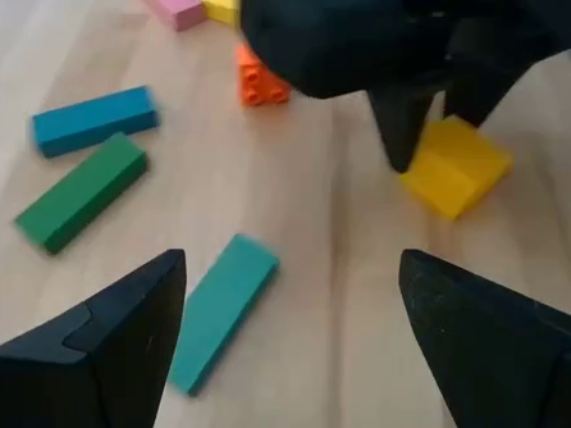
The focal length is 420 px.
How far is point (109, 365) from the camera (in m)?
0.065
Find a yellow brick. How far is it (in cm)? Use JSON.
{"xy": [460, 164], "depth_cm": 19.9}
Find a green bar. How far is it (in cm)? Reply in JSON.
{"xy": [76, 199], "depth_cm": 21.5}
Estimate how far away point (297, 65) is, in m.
0.134
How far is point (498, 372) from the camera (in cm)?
6.9
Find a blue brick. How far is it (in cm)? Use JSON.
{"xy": [73, 127], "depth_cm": 24.1}
